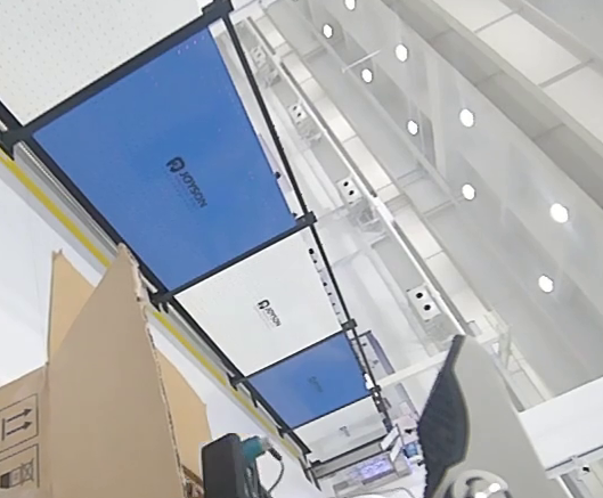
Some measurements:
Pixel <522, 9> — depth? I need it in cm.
820

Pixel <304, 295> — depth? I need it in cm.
394

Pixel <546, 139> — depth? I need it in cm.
828

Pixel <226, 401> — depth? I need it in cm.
399

